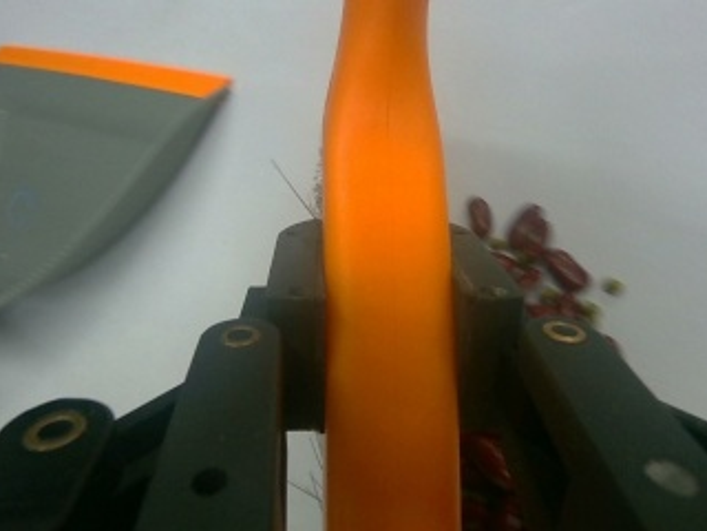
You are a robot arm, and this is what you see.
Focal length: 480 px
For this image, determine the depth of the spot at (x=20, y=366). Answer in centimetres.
about 21.1 cm
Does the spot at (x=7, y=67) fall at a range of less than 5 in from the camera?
no
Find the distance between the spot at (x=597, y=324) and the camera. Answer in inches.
about 5.8 in
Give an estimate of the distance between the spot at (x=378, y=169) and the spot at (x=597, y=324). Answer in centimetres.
about 10.8 cm
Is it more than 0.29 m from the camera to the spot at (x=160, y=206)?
no
